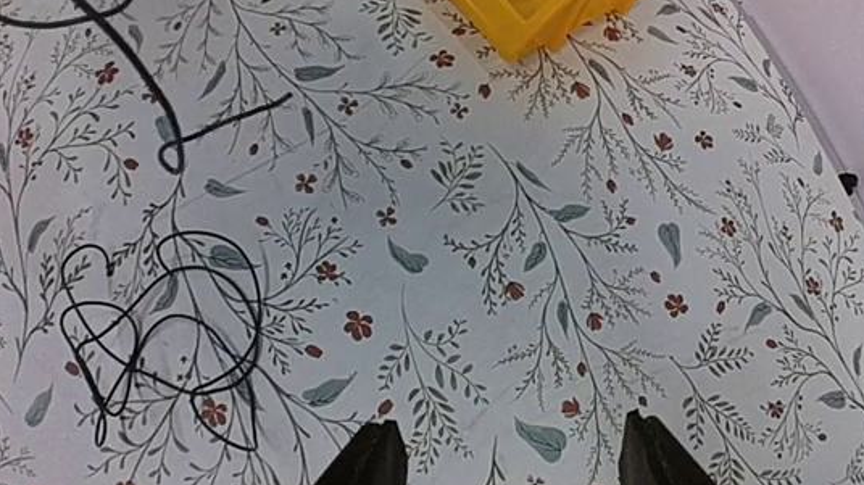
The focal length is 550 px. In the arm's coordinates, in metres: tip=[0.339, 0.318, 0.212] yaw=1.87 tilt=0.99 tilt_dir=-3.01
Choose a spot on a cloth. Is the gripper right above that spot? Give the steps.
Cloth: at (162, 103)
Spot straight below the gripper: (414, 448)
Error right in the image ≈ -0.185 m
Error up in the image ≈ 0.197 m
Image right, in the arm's axes = (cos(yaw), sin(yaw)) = (cos(1.87), sin(1.87)) = (-0.295, 0.956)
Image up, in the arm's axes = (-sin(yaw), cos(yaw)) = (-0.956, -0.295)
Move = error right × image right + error up × image up = -0.185 × (-0.295, 0.956) + 0.197 × (-0.956, -0.295) = (-0.134, -0.235) m
Target = tip + move = (0.339, 0.318) + (-0.134, -0.235) = (0.205, 0.083) m
Distance to move = √((-0.134)² + (-0.235)²) = 0.271 m
Lined up (within 0.02 m)? 0.271 ≥ 0.02, so no
